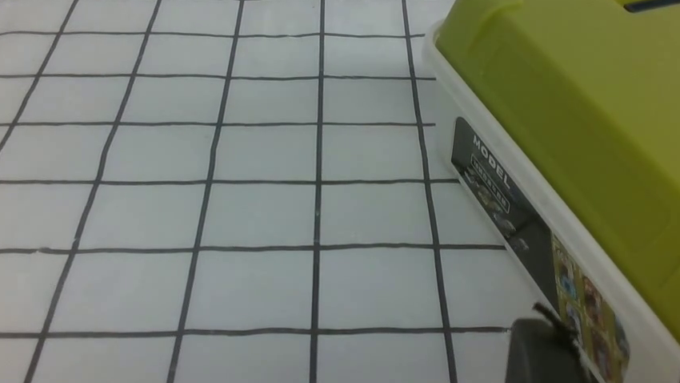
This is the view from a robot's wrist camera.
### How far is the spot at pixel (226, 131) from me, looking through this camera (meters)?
0.389 m

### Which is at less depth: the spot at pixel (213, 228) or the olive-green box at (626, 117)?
The olive-green box at (626, 117)

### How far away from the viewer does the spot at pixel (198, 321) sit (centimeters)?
29.5 cm

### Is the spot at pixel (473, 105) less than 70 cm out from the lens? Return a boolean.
True

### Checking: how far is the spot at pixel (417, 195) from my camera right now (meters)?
0.352 m

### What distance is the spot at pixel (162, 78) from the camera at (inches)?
16.8 in

